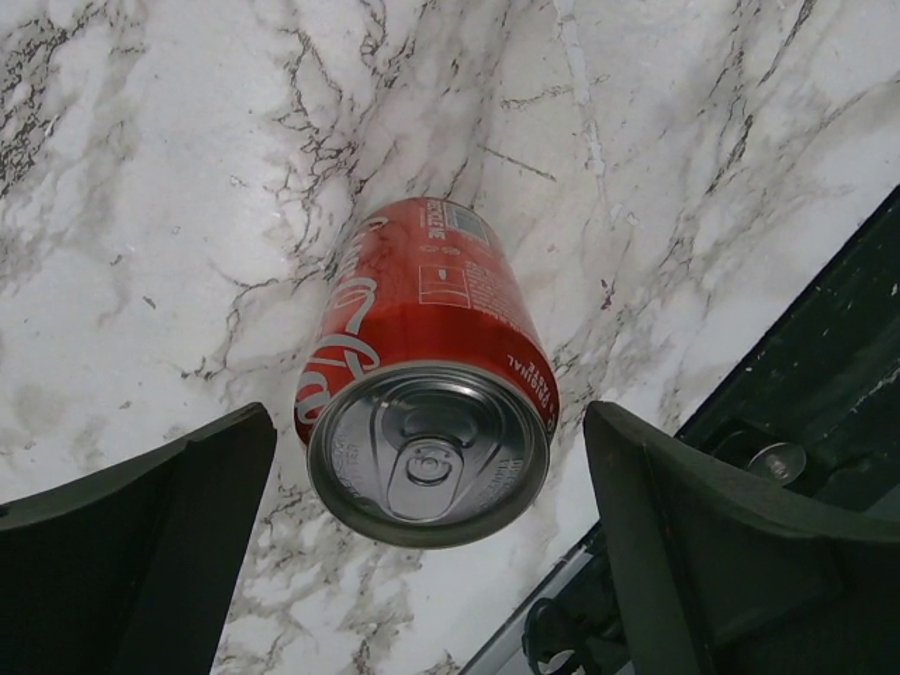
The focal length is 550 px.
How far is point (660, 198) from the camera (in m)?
0.214
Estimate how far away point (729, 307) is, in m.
0.238
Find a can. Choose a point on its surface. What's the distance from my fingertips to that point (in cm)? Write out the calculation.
Where the fingertips would meet: at (428, 413), depth ≈ 14.9 cm
Can: at (426, 407), depth ≈ 11.8 cm
Forward = object depth - fingertip depth = 11.8 - 14.9 = -3.1 cm
Right of the fingertips ≈ 0.1 cm
Down from the fingertips ≈ -0.5 cm
Distance = sqrt(forward^2 + right^2 + down^2) = sqrt((-3.1)^2 + 0.1^2 + (-0.5)^2) = 3.1 cm
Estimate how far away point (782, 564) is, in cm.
6.0
